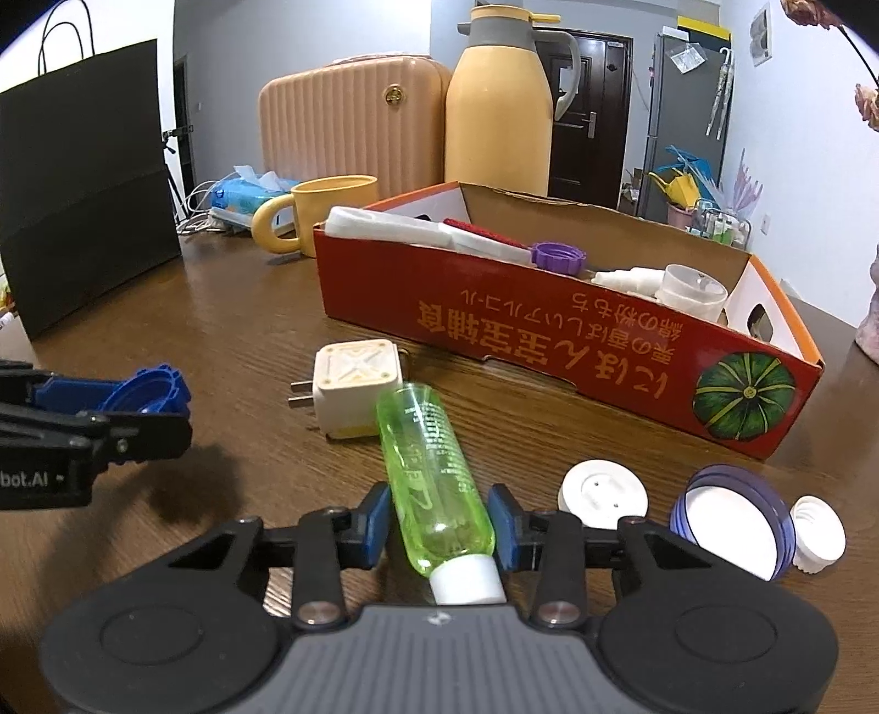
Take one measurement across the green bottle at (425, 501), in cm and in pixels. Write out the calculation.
Real size ≈ 2.6 cm
Edges: (396, 510), (475, 486)
Size in the image = √((475 − 396)² + (510 − 486)²) = 83 px
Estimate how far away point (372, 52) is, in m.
2.038
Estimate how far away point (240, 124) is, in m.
2.761
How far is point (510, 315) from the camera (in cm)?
21.9
